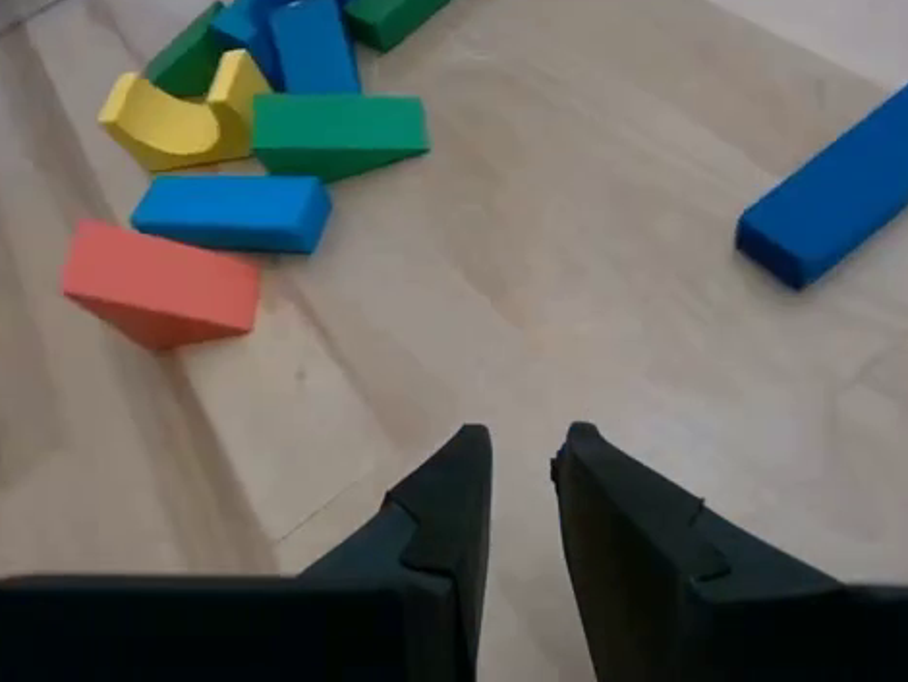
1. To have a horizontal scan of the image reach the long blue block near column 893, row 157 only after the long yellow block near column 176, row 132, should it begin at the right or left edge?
left
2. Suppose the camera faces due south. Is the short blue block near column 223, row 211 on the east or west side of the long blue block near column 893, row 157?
east
